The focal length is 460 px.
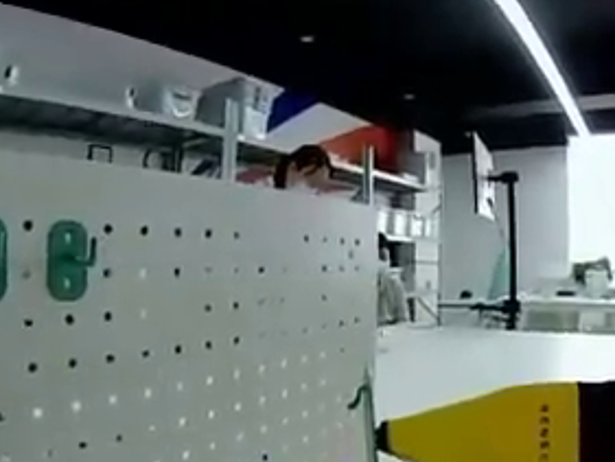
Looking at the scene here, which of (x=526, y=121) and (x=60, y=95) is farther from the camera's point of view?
(x=526, y=121)

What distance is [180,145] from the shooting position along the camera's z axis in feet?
10.318

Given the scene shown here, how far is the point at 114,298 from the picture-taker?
0.261 m

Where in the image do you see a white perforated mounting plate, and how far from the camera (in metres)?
[27, 447], 0.207 metres

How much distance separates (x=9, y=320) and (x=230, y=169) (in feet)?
8.767

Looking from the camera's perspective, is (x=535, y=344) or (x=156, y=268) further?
(x=535, y=344)

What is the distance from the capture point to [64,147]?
252.2 centimetres

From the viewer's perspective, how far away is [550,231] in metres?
4.972

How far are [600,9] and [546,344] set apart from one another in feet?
9.158

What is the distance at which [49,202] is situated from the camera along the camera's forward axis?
0.756ft

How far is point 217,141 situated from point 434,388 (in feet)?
7.667

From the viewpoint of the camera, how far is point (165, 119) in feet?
8.442

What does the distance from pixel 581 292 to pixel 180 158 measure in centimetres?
335.4

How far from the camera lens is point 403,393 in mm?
1012

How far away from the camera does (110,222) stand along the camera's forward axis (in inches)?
10.25

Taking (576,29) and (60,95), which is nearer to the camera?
(60,95)

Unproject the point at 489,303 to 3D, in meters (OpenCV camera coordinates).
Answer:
(0.834, 0.330, 2.004)

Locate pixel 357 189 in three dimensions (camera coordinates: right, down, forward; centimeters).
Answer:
(43.9, -36.8, 406.1)
